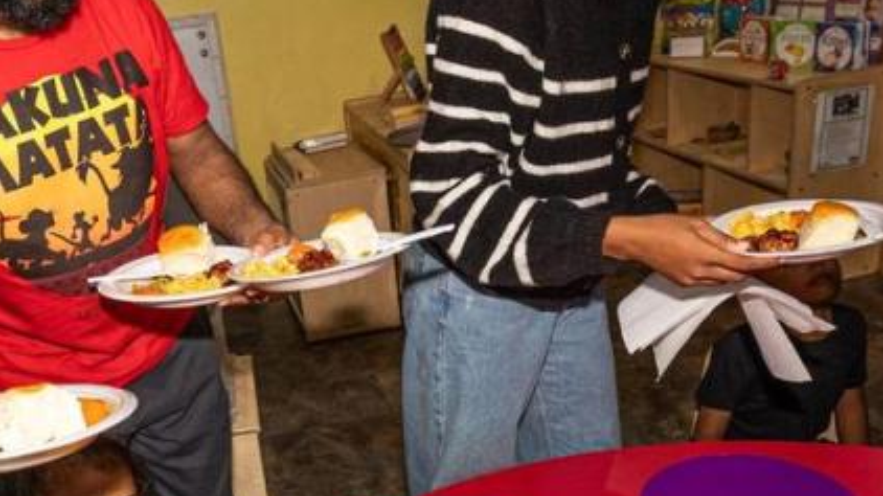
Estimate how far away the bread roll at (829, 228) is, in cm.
161.1
